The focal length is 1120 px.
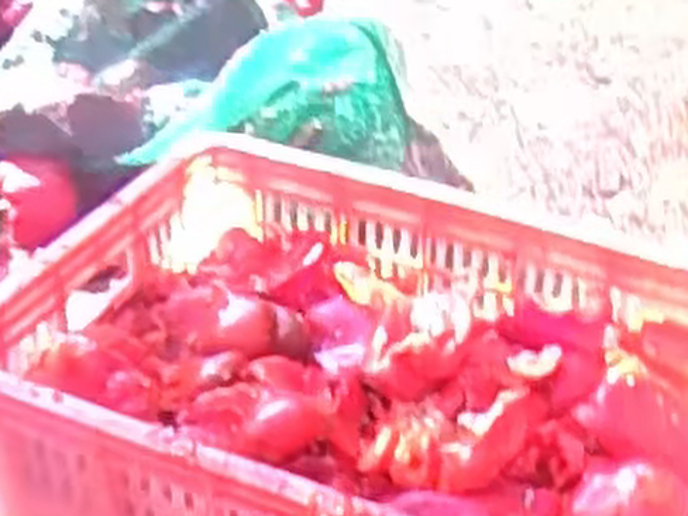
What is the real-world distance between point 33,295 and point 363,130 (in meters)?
0.675

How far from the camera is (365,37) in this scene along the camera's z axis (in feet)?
4.682

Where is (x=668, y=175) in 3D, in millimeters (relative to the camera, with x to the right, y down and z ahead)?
(466, -119, 1580)

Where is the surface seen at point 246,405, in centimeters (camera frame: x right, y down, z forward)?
(-6.7, 10.3, 79.1)

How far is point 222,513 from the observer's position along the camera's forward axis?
0.727 m

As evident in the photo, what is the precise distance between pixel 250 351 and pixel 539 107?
3.280 feet

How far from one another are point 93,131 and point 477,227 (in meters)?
0.659

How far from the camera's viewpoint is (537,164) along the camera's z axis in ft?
5.286

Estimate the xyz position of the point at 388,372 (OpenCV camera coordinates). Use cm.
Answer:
(3.4, 8.6, 83.5)

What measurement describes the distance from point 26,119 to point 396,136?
0.442 m

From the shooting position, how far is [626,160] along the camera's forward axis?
161.9 cm

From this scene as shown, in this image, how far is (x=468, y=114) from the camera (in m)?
1.689

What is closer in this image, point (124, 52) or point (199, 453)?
point (199, 453)

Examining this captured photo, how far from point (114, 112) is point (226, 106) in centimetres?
13.8

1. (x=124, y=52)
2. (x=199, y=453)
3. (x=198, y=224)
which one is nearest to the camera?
(x=199, y=453)

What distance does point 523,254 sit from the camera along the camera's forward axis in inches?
36.73

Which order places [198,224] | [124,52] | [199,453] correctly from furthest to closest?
[124,52], [198,224], [199,453]

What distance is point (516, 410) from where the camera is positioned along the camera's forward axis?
30.32 inches

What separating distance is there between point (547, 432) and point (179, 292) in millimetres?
319

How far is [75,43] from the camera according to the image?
1.497 meters

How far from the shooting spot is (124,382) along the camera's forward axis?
30.40 inches
